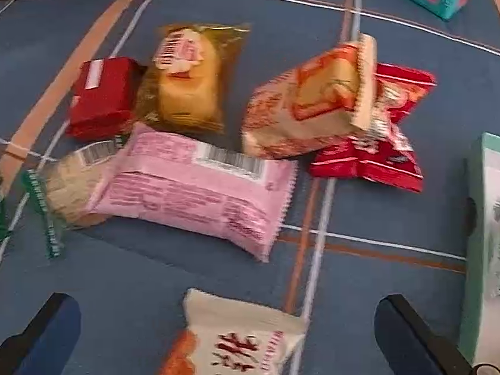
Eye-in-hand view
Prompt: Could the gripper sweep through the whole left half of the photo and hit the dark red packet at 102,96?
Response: yes

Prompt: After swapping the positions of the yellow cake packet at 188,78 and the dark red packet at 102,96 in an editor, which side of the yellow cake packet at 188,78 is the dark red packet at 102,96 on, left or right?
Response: right

